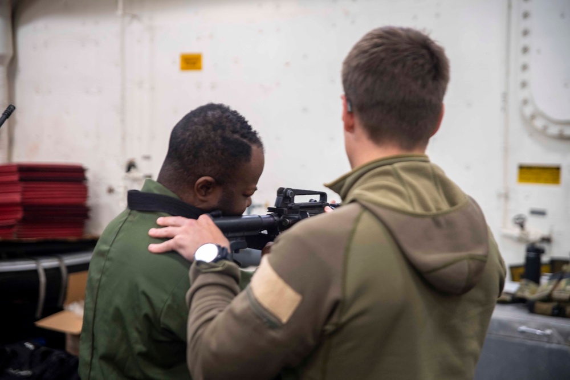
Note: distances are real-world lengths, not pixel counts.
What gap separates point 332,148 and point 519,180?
1052 millimetres

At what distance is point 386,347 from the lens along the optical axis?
2.57ft

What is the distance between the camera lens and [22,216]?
327cm

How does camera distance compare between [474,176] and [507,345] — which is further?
[474,176]

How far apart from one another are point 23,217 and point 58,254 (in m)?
0.35

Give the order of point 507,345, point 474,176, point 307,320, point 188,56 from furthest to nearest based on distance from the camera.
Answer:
point 188,56, point 474,176, point 507,345, point 307,320

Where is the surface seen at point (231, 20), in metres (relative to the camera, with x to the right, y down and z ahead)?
(-0.35, -1.11, 3.13)

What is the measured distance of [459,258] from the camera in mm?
794

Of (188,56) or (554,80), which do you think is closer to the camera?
(554,80)

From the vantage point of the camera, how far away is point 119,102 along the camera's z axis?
347 cm

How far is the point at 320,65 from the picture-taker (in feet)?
9.62

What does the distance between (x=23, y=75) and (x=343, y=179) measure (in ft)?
12.1

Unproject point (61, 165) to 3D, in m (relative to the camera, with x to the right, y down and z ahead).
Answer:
(-1.61, -0.18, 3.45)

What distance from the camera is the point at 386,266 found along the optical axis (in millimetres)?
754

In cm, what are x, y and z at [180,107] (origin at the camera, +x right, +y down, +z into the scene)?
(-72, -57, 330)

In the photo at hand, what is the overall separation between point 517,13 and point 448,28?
0.34 metres

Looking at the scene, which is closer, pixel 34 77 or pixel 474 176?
pixel 474 176

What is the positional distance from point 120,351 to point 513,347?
1.73 meters

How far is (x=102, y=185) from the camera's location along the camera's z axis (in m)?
3.58

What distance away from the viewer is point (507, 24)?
2.51 meters

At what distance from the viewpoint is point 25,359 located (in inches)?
92.1

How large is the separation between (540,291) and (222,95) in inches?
85.6

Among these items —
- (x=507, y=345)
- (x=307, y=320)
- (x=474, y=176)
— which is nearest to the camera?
(x=307, y=320)
